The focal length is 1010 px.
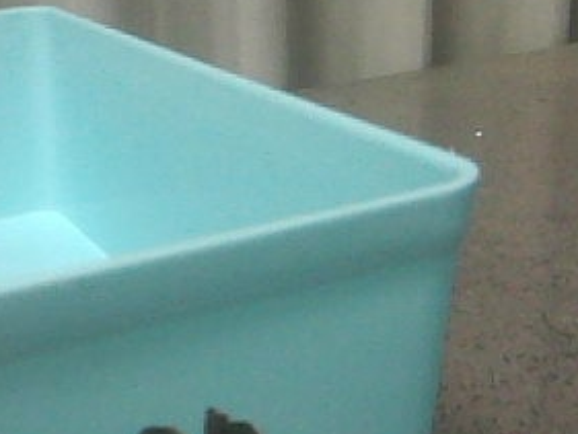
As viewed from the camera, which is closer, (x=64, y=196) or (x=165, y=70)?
(x=165, y=70)

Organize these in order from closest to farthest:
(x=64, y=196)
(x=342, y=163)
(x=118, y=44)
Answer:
(x=342, y=163) < (x=118, y=44) < (x=64, y=196)

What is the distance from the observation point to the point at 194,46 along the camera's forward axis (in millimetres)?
718

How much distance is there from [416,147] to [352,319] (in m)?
0.051

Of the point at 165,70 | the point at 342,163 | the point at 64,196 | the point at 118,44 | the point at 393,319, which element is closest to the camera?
the point at 393,319

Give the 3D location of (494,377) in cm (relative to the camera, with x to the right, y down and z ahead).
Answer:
(6.8, 5.3, 34.3)

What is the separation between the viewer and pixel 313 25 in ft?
2.439

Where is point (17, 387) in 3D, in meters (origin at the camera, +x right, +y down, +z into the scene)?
(-0.049, 0.031, 0.177)

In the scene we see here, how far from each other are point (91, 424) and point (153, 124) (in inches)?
7.39

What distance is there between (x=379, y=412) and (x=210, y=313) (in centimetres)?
5.4

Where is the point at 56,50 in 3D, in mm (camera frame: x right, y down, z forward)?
(-103, -74, 443)

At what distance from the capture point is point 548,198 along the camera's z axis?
504 millimetres

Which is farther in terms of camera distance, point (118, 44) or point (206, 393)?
point (118, 44)

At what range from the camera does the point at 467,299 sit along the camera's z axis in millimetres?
399

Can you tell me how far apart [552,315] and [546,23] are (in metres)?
0.480

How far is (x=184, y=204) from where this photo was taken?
0.347 m

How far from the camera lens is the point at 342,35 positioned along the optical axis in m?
0.774

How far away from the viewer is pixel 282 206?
293 millimetres

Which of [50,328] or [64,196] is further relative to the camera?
[64,196]

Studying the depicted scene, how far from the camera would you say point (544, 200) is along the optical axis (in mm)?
504

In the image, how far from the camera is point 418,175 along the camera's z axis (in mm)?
238

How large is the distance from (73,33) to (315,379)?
25.7cm

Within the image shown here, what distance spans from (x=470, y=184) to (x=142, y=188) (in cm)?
18.6
